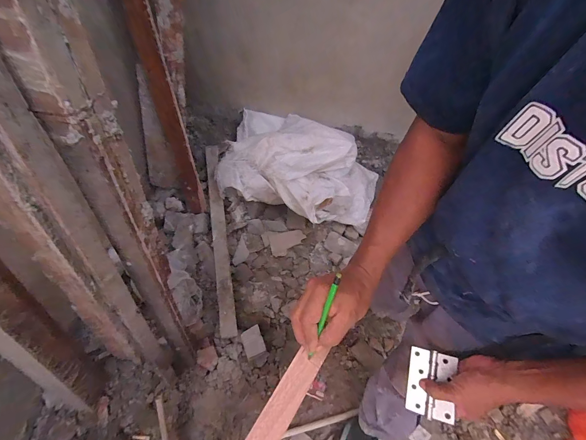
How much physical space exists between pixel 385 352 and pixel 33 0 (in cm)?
128.5

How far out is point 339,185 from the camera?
1.336 m

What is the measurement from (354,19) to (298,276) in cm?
107.3

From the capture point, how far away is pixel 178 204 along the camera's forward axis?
1.289 metres

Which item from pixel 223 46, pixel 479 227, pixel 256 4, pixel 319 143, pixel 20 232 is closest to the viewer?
pixel 479 227

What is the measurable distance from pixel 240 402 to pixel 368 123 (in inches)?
53.85

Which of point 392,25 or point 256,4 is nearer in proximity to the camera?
point 256,4

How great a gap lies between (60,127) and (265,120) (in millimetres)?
1050

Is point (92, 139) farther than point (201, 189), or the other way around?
point (201, 189)

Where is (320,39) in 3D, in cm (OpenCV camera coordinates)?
(11.0, -74.2, 113.6)

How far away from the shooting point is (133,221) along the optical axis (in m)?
0.522

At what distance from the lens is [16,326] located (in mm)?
563

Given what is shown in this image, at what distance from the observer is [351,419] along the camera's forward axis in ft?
3.182

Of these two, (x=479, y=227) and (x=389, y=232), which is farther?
(x=389, y=232)

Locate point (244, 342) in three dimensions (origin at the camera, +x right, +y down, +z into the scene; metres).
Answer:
(-0.190, 0.470, 1.050)

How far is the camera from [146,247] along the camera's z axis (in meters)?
0.576

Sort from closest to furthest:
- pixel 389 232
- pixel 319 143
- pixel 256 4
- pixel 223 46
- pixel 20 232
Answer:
pixel 389 232
pixel 20 232
pixel 256 4
pixel 223 46
pixel 319 143

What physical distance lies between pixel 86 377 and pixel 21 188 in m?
0.701

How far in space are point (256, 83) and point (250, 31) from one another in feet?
0.713

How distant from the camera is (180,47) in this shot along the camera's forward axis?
974 mm

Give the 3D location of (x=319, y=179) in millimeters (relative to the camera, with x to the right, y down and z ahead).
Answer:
(125, -190, 1300)

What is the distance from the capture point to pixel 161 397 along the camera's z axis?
96.4cm

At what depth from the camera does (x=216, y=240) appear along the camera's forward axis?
3.842ft
